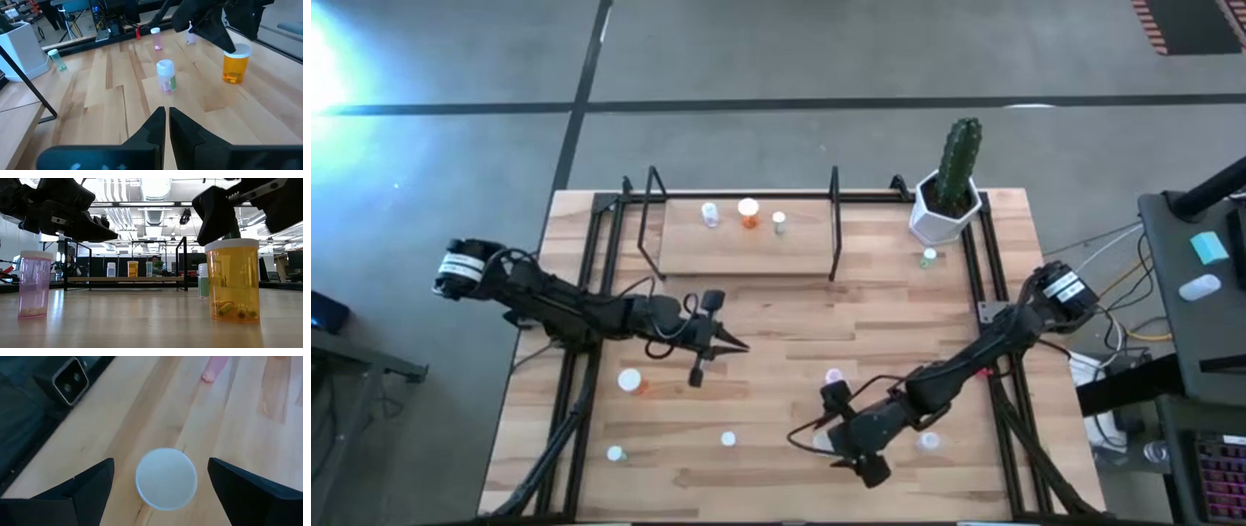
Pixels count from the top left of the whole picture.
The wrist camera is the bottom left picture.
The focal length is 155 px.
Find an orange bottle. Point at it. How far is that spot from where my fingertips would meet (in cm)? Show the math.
Where the fingertips would meet: at (165, 467), depth ~ 10.9 cm
Orange bottle: at (166, 478), depth ~ 10.6 cm
Forward = object depth - fingertip depth = 10.6 - 10.9 = -0.3 cm
Right of the fingertips ~ 0.1 cm
Down from the fingertips ~ 0.7 cm
Distance = sqrt(forward**2 + right**2 + down**2) = sqrt((-0.3)**2 + 0.1**2 + 0.7**2) = 0.8 cm
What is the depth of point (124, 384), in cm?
22.2
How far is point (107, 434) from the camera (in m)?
0.189
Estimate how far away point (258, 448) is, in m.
0.197
